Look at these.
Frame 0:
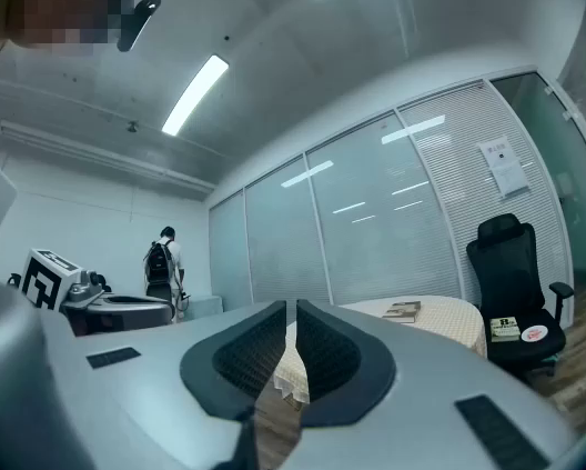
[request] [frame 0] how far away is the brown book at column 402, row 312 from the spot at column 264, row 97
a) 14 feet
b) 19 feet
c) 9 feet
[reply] c) 9 feet
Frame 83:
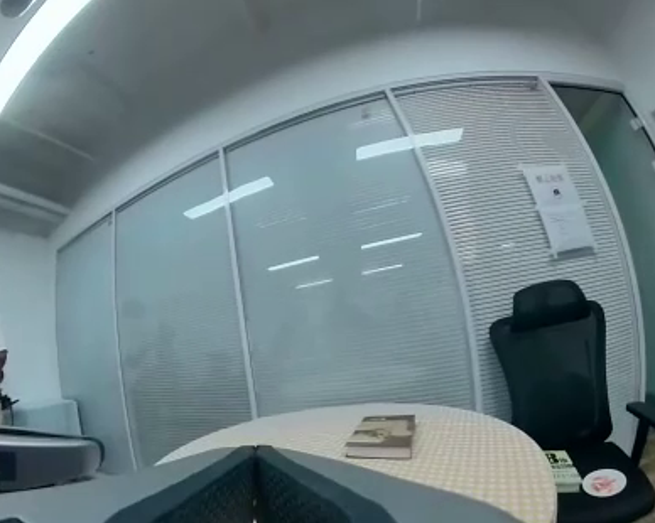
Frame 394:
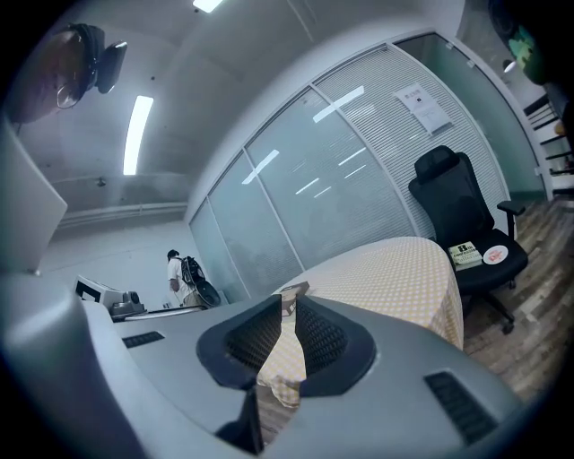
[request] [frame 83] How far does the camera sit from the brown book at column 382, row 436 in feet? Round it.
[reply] 2 feet
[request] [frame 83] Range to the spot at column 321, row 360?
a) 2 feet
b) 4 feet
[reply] b) 4 feet
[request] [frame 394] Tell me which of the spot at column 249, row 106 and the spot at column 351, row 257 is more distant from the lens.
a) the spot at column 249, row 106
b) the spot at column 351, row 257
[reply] a) the spot at column 249, row 106
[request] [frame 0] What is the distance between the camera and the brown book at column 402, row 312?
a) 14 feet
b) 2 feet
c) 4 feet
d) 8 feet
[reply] b) 2 feet
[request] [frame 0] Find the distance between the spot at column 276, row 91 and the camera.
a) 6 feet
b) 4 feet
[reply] a) 6 feet
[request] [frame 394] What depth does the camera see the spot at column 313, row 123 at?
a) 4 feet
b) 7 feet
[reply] a) 4 feet
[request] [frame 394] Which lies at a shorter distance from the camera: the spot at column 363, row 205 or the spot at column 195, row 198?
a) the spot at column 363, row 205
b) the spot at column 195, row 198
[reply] a) the spot at column 363, row 205
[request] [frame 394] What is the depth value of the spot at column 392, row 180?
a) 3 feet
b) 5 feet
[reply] a) 3 feet
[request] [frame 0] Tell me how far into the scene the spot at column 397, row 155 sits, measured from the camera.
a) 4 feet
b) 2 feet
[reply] a) 4 feet
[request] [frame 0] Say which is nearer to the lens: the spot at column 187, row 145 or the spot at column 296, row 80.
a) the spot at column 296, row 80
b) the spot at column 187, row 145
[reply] a) the spot at column 296, row 80
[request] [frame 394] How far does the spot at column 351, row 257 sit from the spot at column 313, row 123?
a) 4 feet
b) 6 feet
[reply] a) 4 feet
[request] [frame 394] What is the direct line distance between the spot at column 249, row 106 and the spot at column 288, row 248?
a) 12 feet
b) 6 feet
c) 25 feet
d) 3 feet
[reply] b) 6 feet
